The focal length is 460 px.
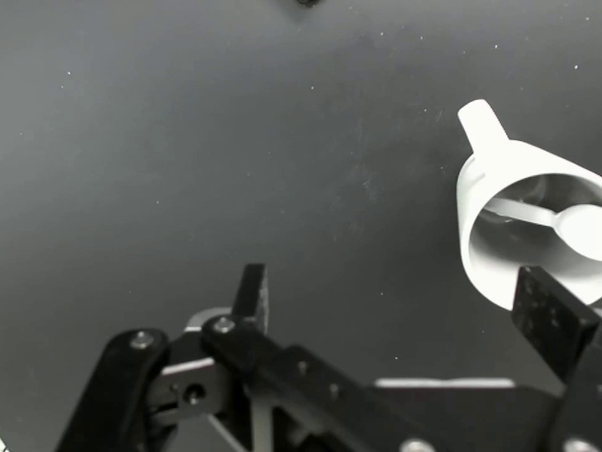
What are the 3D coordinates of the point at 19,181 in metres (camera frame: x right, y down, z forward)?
(-0.282, -0.045, 0.464)

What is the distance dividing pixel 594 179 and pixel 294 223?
24.0 cm

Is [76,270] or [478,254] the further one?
[76,270]

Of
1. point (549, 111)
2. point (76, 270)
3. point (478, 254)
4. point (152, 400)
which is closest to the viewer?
point (152, 400)

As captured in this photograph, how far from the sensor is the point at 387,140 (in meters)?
0.371

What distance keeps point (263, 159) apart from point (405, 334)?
20.7 cm

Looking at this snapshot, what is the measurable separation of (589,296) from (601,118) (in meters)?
0.155

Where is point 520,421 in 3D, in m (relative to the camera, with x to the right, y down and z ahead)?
(0.041, 0.036, 0.085)

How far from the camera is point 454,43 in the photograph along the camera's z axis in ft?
1.101

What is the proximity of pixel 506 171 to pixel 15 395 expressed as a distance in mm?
624

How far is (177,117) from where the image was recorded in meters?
0.404

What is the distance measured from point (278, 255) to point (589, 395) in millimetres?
354

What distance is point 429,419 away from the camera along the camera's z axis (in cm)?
8.5

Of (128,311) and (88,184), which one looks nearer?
(88,184)

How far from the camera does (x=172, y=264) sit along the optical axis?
1.507 feet

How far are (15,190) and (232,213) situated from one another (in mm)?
230

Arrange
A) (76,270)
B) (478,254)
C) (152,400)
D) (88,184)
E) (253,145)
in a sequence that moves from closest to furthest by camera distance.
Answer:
1. (152,400)
2. (478,254)
3. (253,145)
4. (88,184)
5. (76,270)

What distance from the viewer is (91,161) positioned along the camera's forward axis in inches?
17.24

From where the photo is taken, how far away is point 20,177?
0.462 metres

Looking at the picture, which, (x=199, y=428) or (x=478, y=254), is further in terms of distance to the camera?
(x=199, y=428)

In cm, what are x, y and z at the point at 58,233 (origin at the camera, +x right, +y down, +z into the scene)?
(-24.9, 0.8, 47.7)

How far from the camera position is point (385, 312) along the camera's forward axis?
0.425 m

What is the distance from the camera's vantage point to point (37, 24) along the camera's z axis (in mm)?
402
